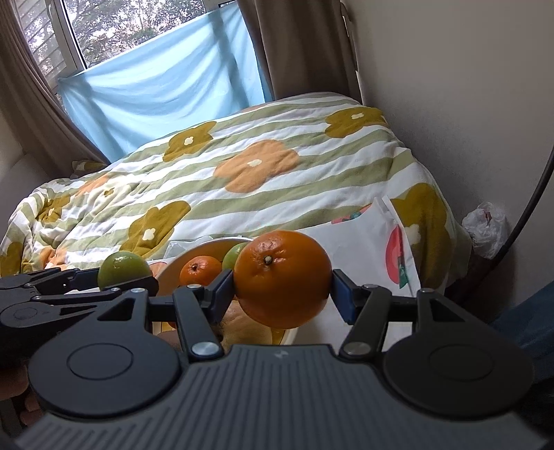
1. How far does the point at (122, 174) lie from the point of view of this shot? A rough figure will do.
~109 cm
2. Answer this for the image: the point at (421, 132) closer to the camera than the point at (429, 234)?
Nope
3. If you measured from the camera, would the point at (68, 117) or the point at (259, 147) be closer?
The point at (259, 147)
